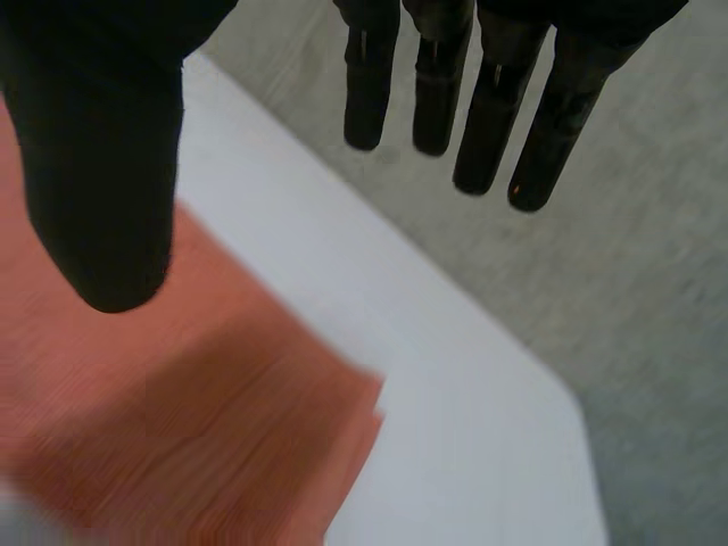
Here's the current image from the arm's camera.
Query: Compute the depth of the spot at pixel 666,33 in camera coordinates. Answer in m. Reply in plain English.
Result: The spot at pixel 666,33 lies at roughly 0.511m from the camera.
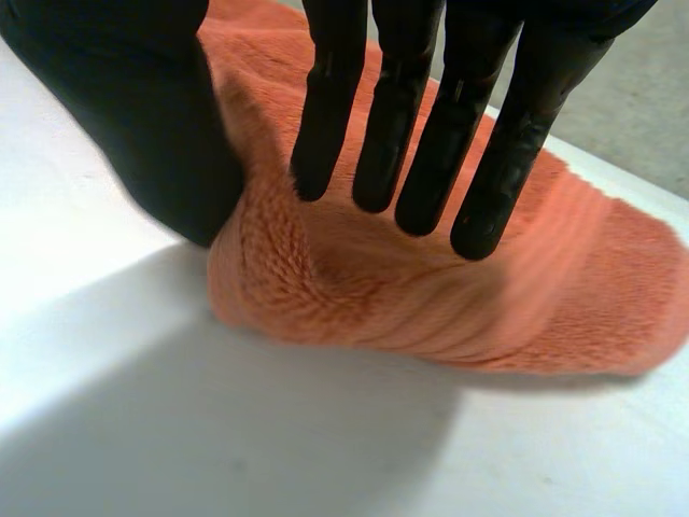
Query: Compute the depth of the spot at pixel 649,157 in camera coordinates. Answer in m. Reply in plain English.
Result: The spot at pixel 649,157 lies at roughly 0.551m from the camera.
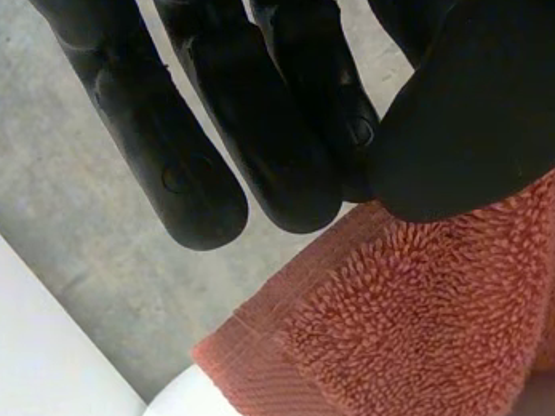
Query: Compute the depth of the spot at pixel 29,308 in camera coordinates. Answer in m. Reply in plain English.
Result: The spot at pixel 29,308 lies at roughly 0.588m from the camera.
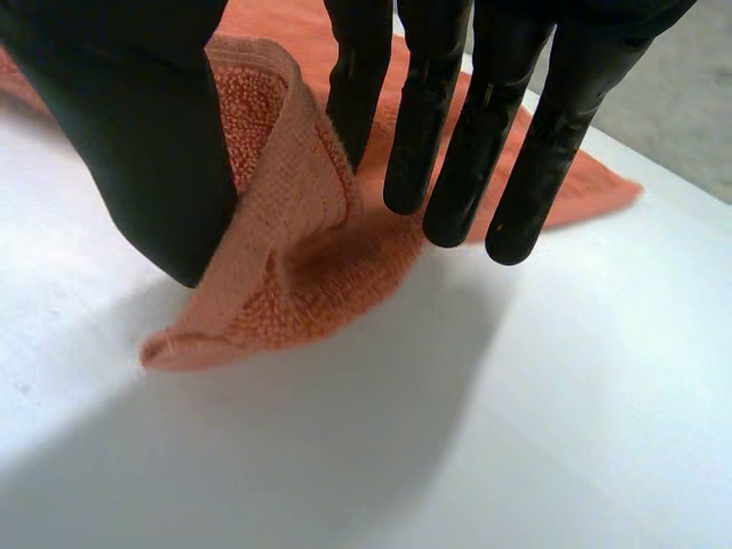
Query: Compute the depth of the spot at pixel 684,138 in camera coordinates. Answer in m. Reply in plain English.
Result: The spot at pixel 684,138 lies at roughly 0.522m from the camera.
